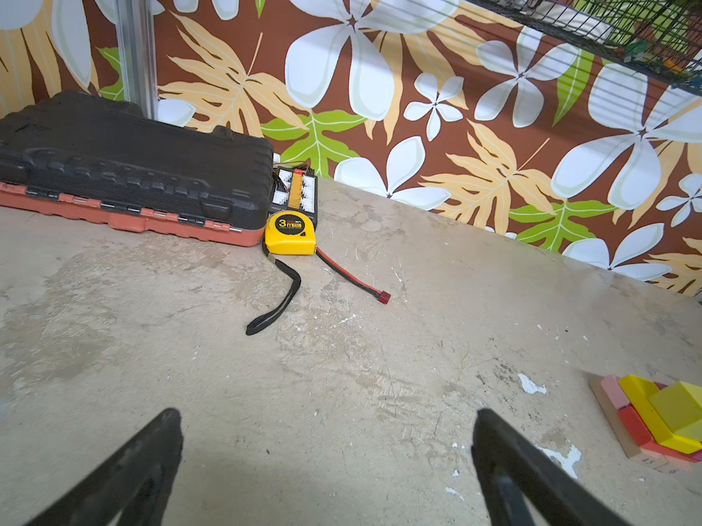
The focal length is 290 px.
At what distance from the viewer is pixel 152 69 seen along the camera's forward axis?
46.9 cm

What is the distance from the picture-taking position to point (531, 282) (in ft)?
1.61

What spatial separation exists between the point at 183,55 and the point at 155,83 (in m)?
0.07

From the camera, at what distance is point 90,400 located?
176 mm

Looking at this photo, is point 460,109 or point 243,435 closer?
point 243,435

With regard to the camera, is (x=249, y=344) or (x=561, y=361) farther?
(x=561, y=361)

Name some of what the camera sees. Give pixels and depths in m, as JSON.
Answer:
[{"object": "tan plank", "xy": [632, 448], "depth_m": 0.297}]

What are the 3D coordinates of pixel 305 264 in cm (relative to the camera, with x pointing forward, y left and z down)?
(34.1, 5.5, 0.1)

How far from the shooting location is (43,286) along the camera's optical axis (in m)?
0.21

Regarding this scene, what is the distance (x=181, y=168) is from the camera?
29.2 cm

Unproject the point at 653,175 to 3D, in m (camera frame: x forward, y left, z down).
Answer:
(0.569, -0.533, -0.146)

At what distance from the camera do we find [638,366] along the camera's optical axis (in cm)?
41.7

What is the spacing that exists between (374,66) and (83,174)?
1.390 ft

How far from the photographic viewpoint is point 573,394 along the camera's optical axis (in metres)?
0.34

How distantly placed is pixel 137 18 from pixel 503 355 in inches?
26.23

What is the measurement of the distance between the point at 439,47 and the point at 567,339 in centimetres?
43.0

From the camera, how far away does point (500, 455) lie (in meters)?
0.08
